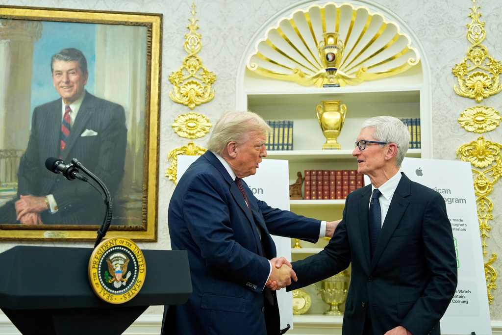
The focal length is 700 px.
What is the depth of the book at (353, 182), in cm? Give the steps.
Opposite edges: (352, 170), (352, 191)
Physical size ~ 14.8 cm
Size in the image = 191 - 170 = 21 px
Depth = focal length * physical size / size in the image = 700 * 14.8 / 21 = 493.3 cm
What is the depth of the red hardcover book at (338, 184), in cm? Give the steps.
Opposite edges: (339, 170), (338, 199)
Physical size ~ 19.1 cm
Size in the image = sqrt((339 - 338)**2 + (199 - 170)**2) = 29 px
Depth = focal length * physical size / size in the image = 700 * 19.1 / 29 = 461.0 cm
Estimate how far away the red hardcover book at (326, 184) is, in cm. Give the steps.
Opposite edges: (326, 170), (325, 199)
Physical size ~ 19.0 cm
Size in the image = sqrt((326 - 325)**2 + (199 - 170)**2) = 29 px
Depth = focal length * physical size / size in the image = 700 * 19.0 / 29 = 458.6 cm
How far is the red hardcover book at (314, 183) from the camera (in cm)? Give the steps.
Opposite edges: (313, 170), (313, 199)
Physical size ~ 19.1 cm
Size in the image = 199 - 170 = 29 px
Depth = focal length * physical size / size in the image = 700 * 19.1 / 29 = 461.0 cm
